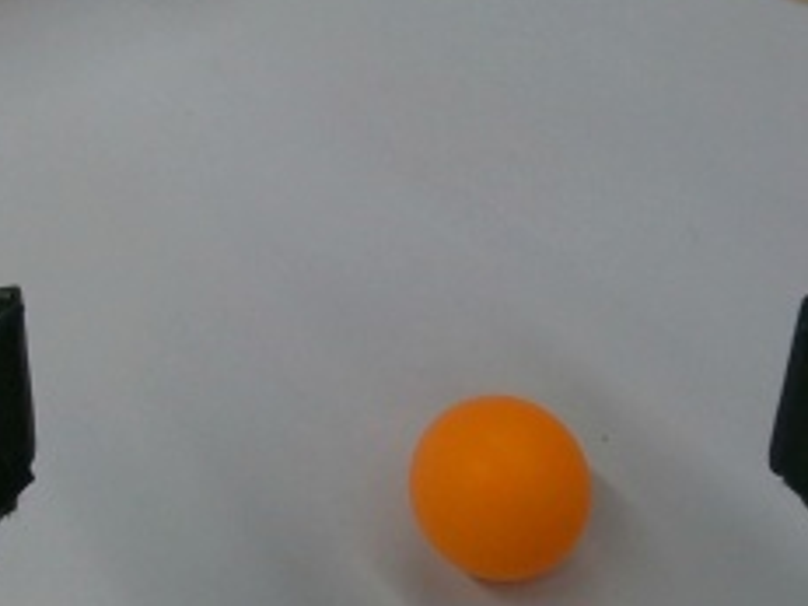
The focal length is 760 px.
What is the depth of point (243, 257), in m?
0.249
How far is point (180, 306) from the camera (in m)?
0.236
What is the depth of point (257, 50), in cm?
32.4
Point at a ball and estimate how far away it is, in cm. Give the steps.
Pixel: (498, 485)
Edge pixels: (501, 397), (501, 583)
Size in the image = 583 − 397 = 186 px
True size ≈ 4.0 cm
Depth = focal length × true size / size in the image = 760 × 4.0 / 186 = 16.3 cm
